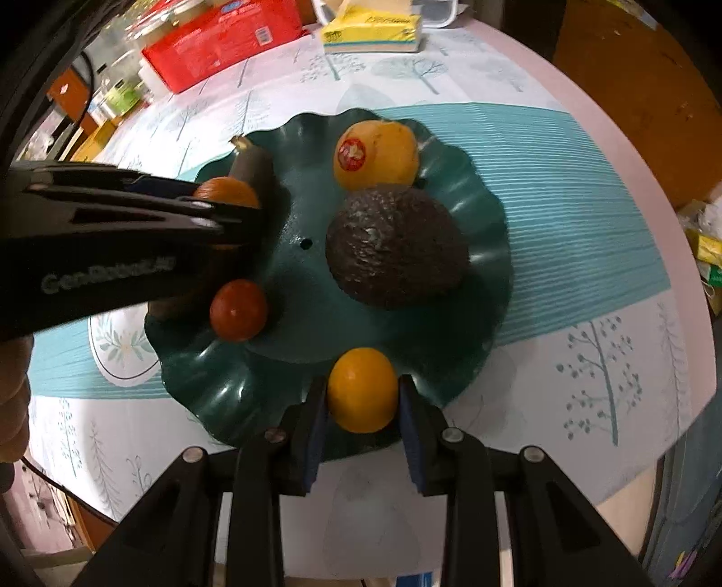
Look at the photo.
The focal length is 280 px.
Along the viewing direction, how far away is pixel 400,475?
0.129 m or so.
What depth does the camera see pixel 398,538 at?
Approximately 0.117 m.
In this picture, how far from the camera is pixel 373,519?
0.123 m, roughly.
What depth does the camera see the orange near 362,389 at?
Close to 0.104 m.
Find the distance between pixel 403,211 and the camera.
Roughly 0.105 m.
depth check: pixel 410,335 vs pixel 522,160, which is farther
It's pixel 522,160.
Estimate, in the real 3D scene, the distance from pixel 403,211 to the orange near 362,389.
I get 0.072 m.
